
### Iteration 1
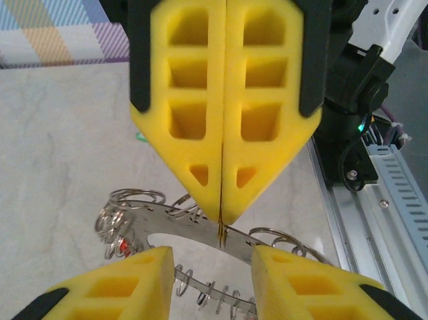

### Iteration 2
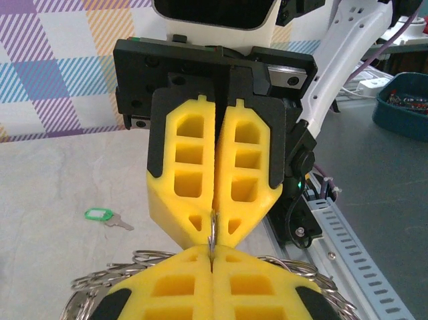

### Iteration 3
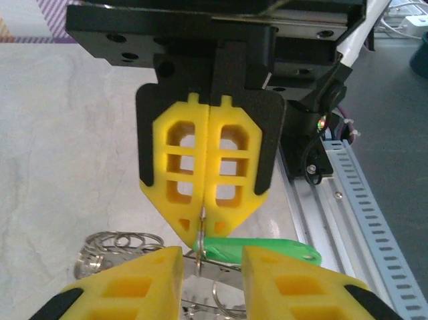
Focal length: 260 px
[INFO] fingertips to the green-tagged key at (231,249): 1 centimetre
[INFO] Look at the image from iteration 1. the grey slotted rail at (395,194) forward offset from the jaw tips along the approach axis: 22 centimetres
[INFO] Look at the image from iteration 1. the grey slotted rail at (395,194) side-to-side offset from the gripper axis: 25 centimetres to the right
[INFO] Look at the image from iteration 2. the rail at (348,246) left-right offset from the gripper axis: 20 centimetres to the right
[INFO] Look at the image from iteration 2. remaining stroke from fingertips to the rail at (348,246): 22 centimetres
